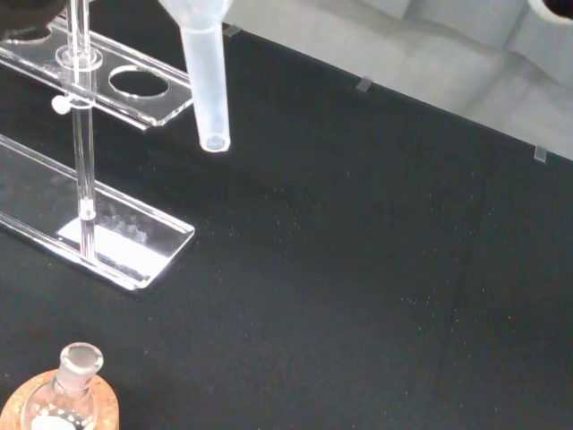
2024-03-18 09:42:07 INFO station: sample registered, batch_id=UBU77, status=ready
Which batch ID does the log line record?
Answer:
The log line records the batch ID UBU77.
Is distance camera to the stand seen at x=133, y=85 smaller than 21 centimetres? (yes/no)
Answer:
no
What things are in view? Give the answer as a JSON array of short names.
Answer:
["clear plastic stand", "translucent white funnel", "glass flask", "cork ring", "black surface", "grey fabric"]
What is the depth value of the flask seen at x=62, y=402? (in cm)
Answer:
37.8 centimetres
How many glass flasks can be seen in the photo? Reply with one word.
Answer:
One
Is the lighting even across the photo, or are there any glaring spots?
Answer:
The scene is well lit, but there is a bright glare on the clear plastic at the left.
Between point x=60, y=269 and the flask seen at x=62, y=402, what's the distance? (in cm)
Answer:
16.9 centimetres
